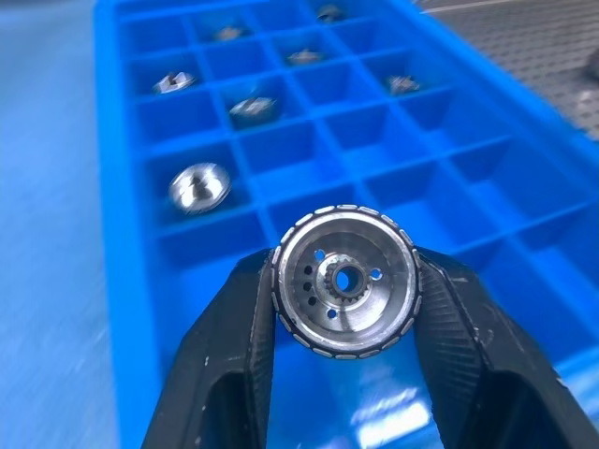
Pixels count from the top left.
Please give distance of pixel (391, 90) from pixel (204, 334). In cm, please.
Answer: 23.8 cm
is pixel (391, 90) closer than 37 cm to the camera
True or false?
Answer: True
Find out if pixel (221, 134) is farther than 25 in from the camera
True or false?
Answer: False
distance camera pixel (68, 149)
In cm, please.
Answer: 26.7 cm
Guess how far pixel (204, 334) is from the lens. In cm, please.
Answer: 6.7 cm
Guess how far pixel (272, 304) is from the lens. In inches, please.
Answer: 3.5 in
